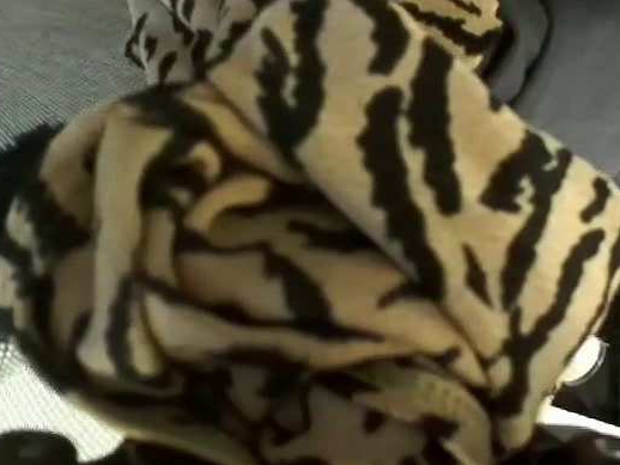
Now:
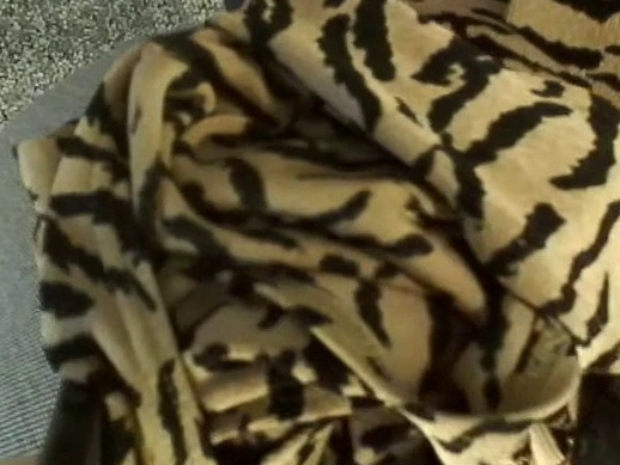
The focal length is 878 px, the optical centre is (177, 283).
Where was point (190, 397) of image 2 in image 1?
moved
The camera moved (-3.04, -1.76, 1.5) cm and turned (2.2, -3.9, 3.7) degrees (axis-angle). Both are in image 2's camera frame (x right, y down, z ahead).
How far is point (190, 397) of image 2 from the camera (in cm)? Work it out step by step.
Match in image 1: it moved, so can't triangulate
Estimated depth ≈ 14.4 cm
